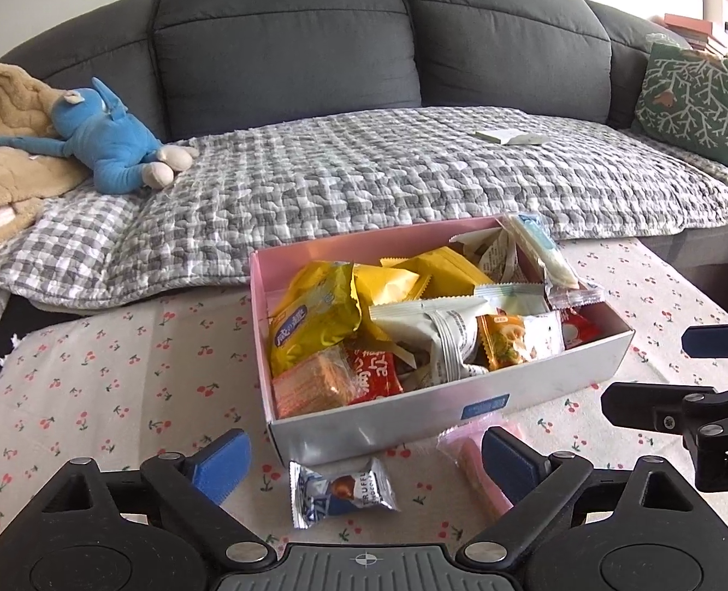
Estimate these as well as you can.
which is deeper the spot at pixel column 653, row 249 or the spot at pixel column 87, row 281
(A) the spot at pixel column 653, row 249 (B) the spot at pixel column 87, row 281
(A) the spot at pixel column 653, row 249
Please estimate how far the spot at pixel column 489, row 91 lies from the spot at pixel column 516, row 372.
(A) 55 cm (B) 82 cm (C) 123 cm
(B) 82 cm
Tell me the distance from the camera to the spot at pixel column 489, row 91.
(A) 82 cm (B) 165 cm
(A) 82 cm
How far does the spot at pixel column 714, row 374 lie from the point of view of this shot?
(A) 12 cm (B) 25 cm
(B) 25 cm
